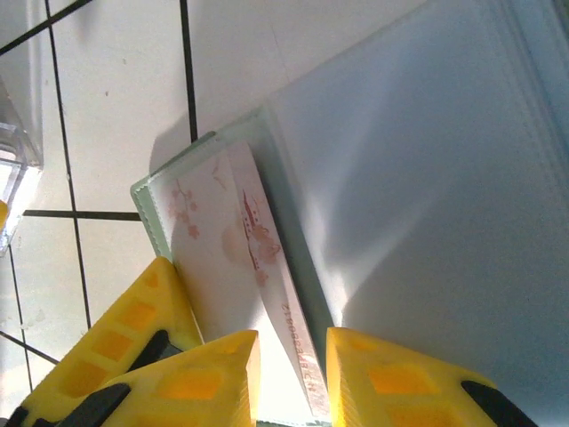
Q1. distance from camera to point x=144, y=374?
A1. The distance from the camera to point x=144, y=374 is 6.7 cm.

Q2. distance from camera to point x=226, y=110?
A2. The distance from the camera to point x=226, y=110 is 12.2 cm.

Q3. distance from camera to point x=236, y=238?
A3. The distance from the camera to point x=236, y=238 is 11.5 cm.

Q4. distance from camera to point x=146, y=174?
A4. The distance from the camera to point x=146, y=174 is 15.2 cm.

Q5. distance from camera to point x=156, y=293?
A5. The distance from the camera to point x=156, y=293 is 12.2 cm.

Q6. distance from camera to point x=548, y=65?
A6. The distance from the camera to point x=548, y=65 is 7.3 cm.

